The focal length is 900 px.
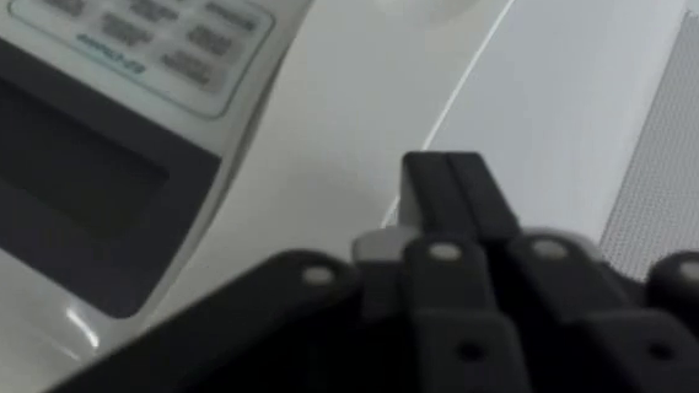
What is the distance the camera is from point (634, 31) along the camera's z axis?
303 mm

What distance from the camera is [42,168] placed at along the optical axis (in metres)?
0.202

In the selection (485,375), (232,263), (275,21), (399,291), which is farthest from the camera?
(275,21)

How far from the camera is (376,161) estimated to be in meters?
0.212

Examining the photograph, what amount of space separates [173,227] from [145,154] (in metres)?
0.022

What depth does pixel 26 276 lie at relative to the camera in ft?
0.607

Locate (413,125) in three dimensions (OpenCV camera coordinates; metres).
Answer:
(0.015, -0.017, 0.219)

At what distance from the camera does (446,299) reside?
11.7 cm

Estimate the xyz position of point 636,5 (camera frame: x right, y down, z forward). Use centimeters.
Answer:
(9.5, -6.4, 30.5)

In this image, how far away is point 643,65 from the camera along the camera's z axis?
0.303 meters

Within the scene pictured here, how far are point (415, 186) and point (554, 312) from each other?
0.145ft

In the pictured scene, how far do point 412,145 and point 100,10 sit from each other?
0.092m

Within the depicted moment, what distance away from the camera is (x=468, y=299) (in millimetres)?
117

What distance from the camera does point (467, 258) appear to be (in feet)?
0.422

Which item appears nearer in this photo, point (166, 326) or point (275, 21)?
point (166, 326)

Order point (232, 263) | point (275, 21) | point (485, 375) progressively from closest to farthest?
1. point (485, 375)
2. point (232, 263)
3. point (275, 21)

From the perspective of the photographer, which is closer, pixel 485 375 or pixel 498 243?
pixel 485 375

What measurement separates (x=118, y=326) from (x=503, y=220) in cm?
8.4

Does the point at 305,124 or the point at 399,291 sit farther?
the point at 305,124

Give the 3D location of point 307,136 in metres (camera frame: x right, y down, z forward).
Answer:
(-0.010, -0.014, 0.215)

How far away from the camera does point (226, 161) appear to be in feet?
0.702

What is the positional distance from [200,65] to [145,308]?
73 millimetres
